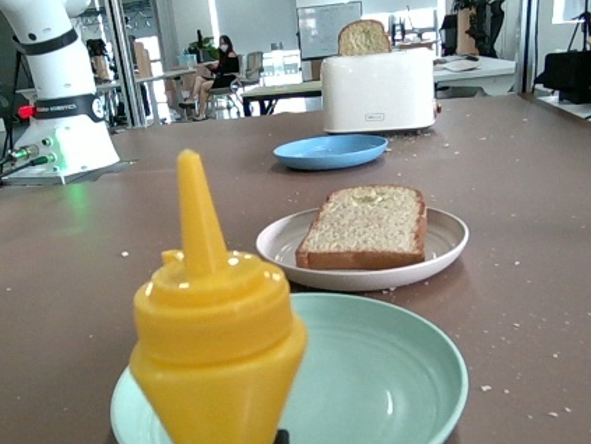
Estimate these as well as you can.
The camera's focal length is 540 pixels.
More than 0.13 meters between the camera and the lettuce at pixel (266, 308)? lettuce not visible
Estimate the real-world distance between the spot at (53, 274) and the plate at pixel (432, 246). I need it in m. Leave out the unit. 0.388
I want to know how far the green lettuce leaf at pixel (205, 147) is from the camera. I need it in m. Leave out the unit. not in the image
